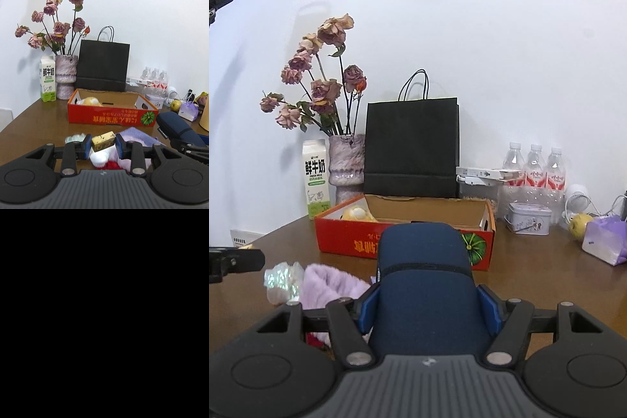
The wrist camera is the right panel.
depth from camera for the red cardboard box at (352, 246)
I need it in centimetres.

42.0 cm

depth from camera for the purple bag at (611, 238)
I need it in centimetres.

36.6 cm

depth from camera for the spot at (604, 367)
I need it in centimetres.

3.6 cm

